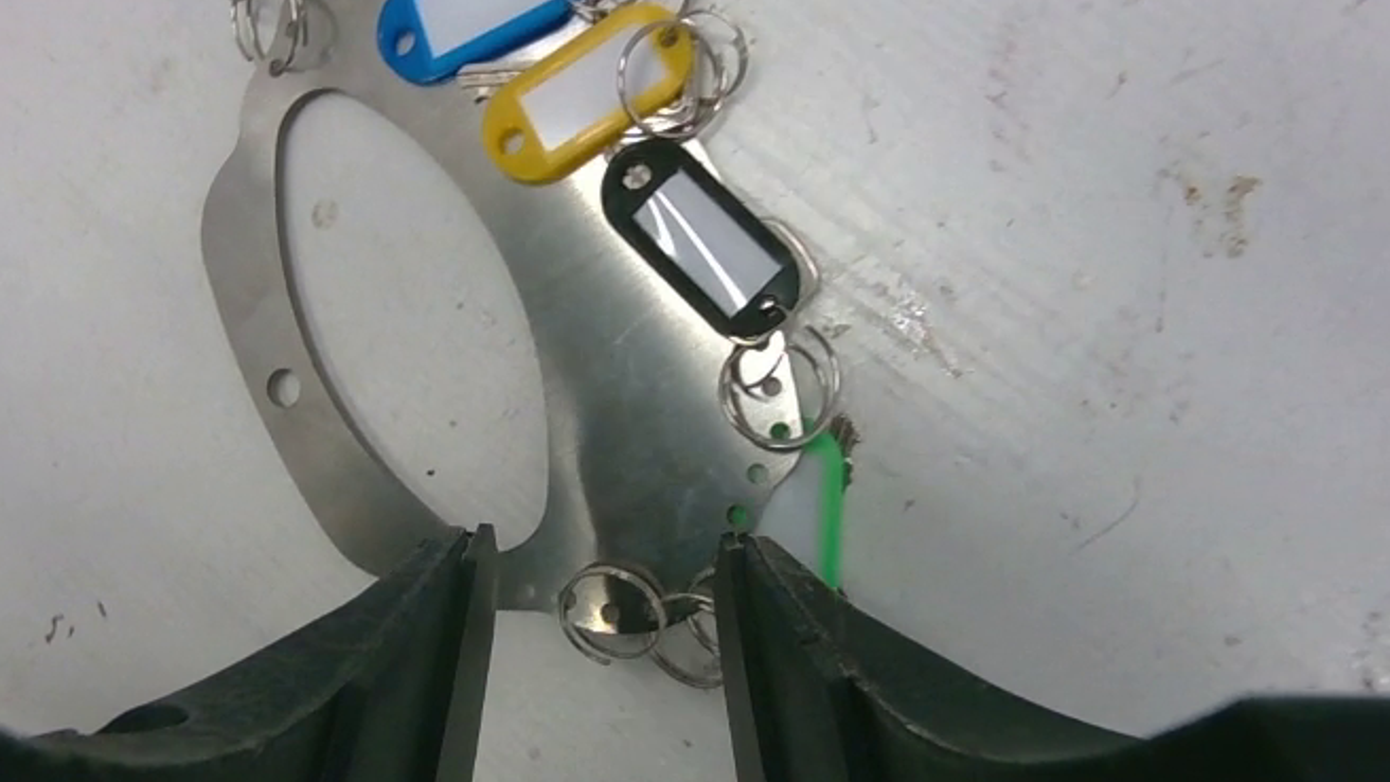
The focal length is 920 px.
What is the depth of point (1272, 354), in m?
0.17
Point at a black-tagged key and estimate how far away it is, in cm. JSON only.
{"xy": [674, 210], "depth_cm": 19.4}
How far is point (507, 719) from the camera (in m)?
0.21
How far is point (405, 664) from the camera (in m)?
0.09
